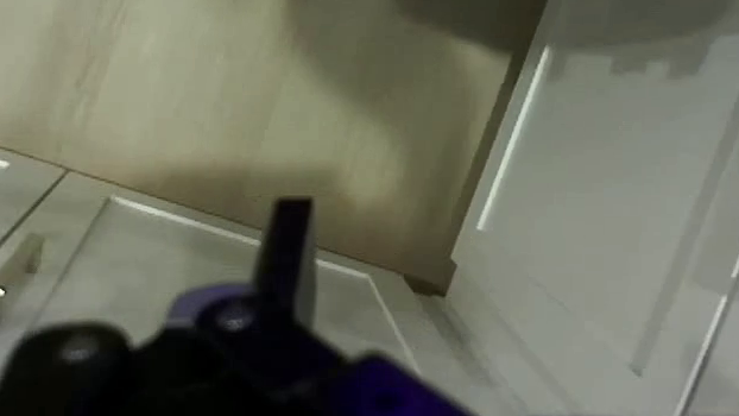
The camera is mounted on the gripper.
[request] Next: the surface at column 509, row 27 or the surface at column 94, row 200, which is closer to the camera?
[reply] The surface at column 94, row 200.
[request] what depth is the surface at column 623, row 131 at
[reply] 838 millimetres.
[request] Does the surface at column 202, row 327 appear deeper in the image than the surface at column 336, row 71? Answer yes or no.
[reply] No.
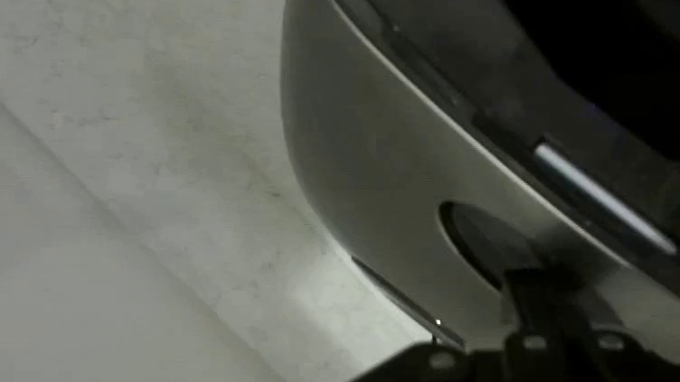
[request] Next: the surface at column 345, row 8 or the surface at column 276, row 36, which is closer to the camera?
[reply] The surface at column 345, row 8.
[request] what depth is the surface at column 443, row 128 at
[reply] 159 millimetres.
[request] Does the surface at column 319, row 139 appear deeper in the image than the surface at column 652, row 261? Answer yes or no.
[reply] Yes.
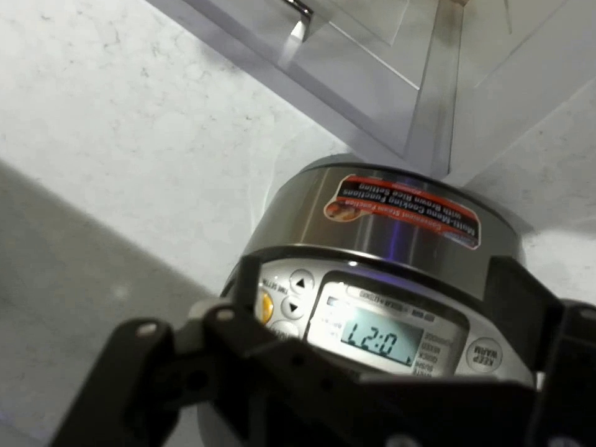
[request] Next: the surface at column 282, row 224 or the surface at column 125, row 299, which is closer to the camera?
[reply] The surface at column 282, row 224.
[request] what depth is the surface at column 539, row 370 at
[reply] 131 millimetres.
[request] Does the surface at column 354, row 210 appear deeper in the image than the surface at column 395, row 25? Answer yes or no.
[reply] No.
